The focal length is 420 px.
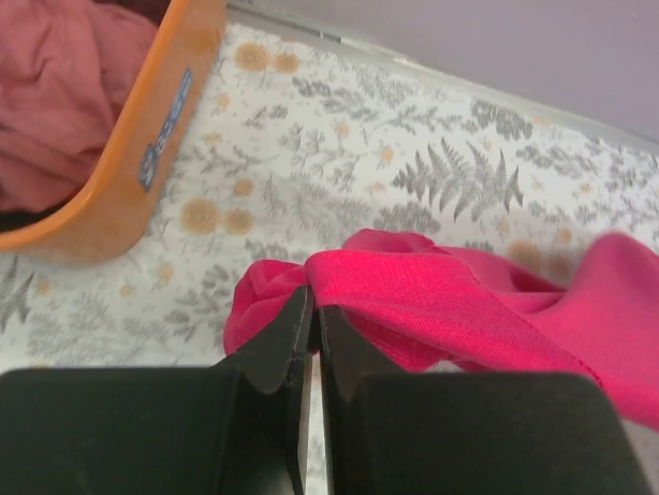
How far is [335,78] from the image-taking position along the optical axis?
49.3 cm

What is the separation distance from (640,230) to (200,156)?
20.25 inches

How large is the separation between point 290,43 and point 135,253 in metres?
0.300

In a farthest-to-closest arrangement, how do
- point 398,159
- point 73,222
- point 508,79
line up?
point 508,79 > point 398,159 > point 73,222

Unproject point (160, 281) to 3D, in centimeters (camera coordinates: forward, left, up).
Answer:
(41.3, 16.8, -3.4)

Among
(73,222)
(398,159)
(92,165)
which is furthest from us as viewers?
(398,159)

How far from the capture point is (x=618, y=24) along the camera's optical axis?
0.415m

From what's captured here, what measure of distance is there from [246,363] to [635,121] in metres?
0.615

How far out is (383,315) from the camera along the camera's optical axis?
0.485ft

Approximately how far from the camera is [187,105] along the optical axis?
0.408 meters

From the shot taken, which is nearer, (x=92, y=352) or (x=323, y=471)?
(x=323, y=471)

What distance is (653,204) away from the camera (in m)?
0.512

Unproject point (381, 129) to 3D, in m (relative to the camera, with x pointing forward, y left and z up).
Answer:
(0.486, -0.060, 0.136)

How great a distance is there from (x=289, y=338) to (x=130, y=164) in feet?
0.857

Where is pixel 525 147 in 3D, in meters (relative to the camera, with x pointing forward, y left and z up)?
(0.507, -0.234, 0.119)

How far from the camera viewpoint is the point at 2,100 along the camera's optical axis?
0.957ft

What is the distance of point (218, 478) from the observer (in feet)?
0.096

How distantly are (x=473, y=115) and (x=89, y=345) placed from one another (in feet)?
1.599

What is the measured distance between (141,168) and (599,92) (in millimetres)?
508

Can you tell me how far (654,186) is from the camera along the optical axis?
0.518 m

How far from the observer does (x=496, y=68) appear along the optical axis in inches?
19.76

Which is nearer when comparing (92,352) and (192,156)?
(92,352)

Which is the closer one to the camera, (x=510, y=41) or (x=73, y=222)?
(x=73, y=222)
